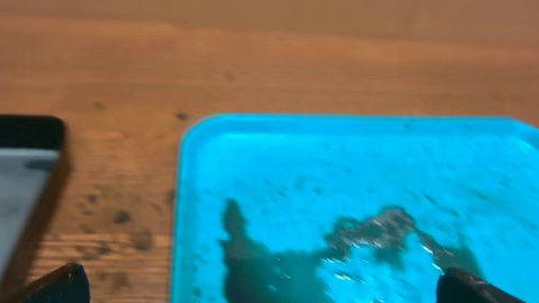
Relative to the gripper, how far over to the left or right is the blue plate at (x=497, y=192) (cm)? Leave out the unit. Use signs: + is left.

-22.8

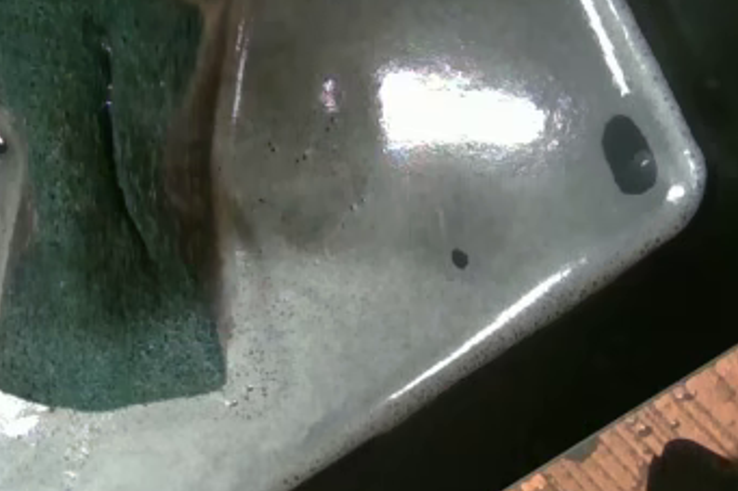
Relative to the gripper, how far over to the left or right is the sponge at (x=81, y=37) (cm)? Leave out the unit. Count left as positive.

4.0

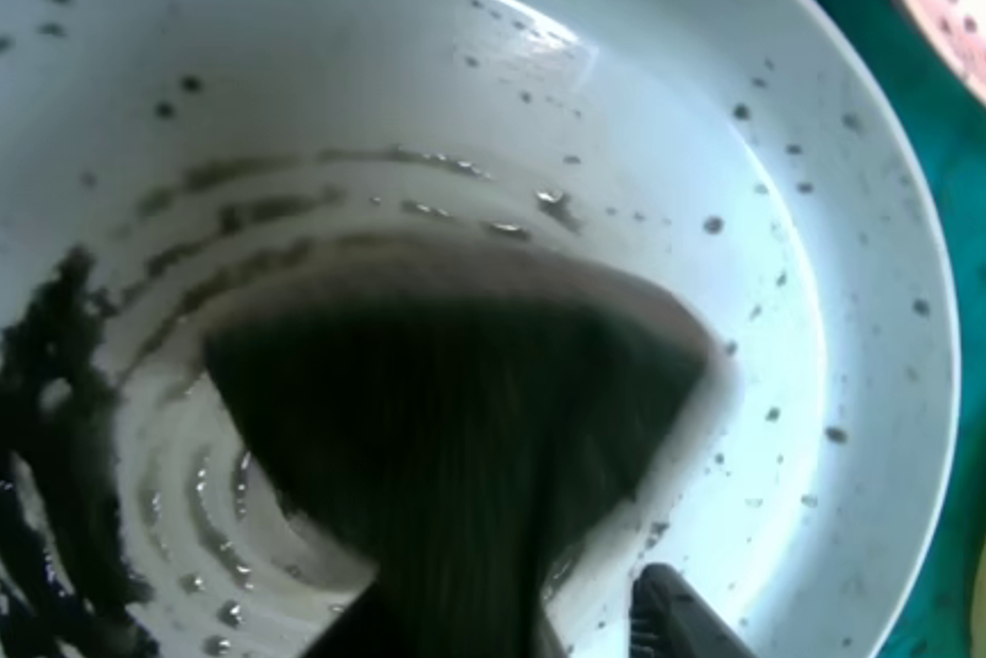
Relative to the gripper, how far over to the left or right is the plate at (x=190, y=103) (cm)? Leave out the unit. Count left as positive.

4.4

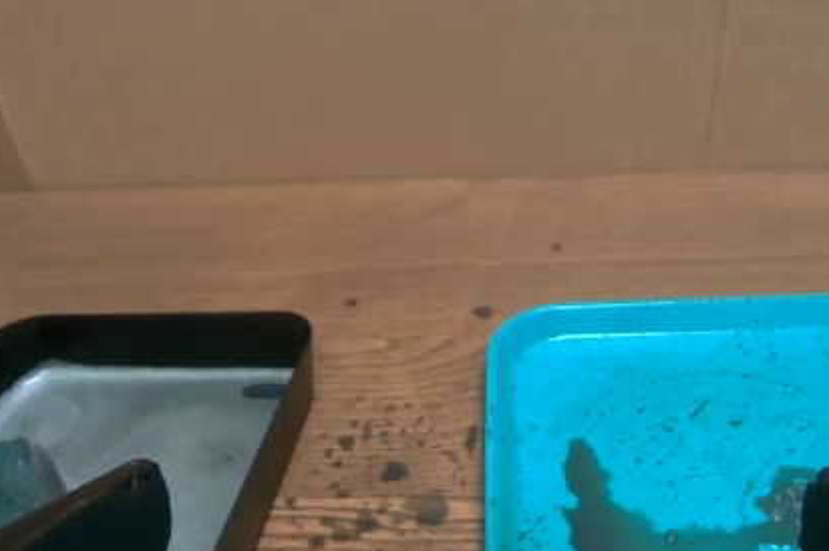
Relative to the gripper, how far over to the left or right is the blue plate at (x=679, y=405) (cm)? Leave out the unit. Use signs: + is left.

-9.9

